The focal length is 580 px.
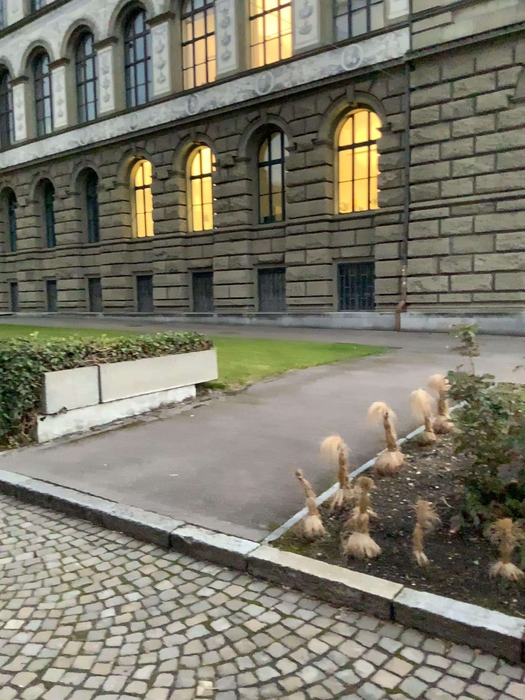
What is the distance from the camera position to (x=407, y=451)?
14.5 ft

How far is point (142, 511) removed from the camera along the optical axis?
3822 mm

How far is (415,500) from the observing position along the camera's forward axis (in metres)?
3.46

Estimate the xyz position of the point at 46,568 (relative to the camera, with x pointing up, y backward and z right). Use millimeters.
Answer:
(-1284, -3281, -1219)

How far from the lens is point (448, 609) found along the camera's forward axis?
2557mm

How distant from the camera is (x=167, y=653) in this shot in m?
2.48

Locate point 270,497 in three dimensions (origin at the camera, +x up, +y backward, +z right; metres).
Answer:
(-1.07, -4.00, 0.06)

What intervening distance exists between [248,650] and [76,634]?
2.64 ft

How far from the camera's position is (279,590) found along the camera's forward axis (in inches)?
116

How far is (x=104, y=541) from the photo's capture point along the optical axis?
362cm

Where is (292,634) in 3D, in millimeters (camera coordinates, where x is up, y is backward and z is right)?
(-1302, -2578, 139)

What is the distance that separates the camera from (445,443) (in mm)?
4316

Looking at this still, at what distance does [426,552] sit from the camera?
3.03m

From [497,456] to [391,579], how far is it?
2.98ft

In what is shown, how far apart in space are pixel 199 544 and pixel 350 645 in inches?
47.6
